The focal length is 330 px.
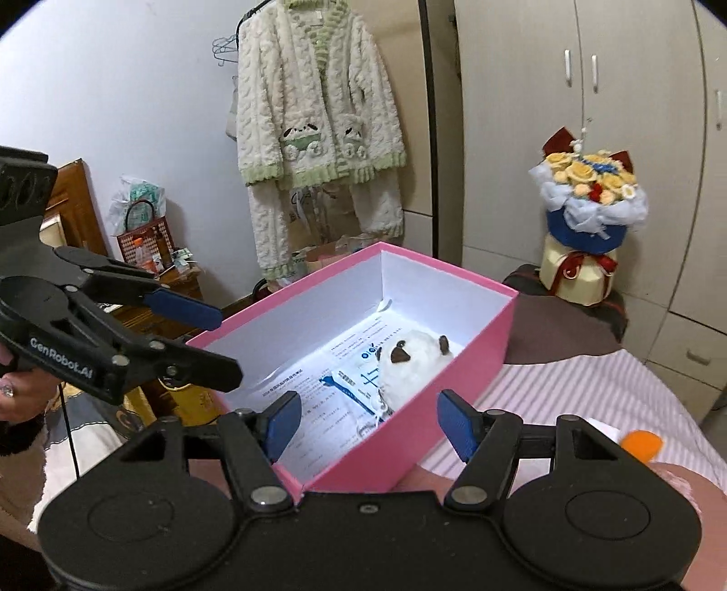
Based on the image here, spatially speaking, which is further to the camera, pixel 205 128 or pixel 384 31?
pixel 205 128

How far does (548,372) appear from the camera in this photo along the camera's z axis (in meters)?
0.38

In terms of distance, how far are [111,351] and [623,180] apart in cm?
79.0

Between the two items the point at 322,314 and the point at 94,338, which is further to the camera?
the point at 322,314

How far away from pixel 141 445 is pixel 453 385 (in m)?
0.25

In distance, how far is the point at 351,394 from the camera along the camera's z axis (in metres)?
0.36

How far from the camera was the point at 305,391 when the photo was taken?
0.39m

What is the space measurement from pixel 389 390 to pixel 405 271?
0.612 ft

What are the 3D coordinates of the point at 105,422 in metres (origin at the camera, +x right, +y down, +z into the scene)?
(-0.681, 0.259, 0.657)

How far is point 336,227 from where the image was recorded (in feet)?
4.97

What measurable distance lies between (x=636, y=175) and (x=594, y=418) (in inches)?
27.58

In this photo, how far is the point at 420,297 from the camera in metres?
0.44

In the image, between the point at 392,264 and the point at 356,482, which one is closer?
the point at 356,482

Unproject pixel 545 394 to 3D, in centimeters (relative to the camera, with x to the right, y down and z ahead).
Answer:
(20.6, 8.4, 34.9)

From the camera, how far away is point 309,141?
88.2 cm

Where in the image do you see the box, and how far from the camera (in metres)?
(459,378), 0.287 metres

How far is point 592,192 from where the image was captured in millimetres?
514

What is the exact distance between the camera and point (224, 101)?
1167 mm
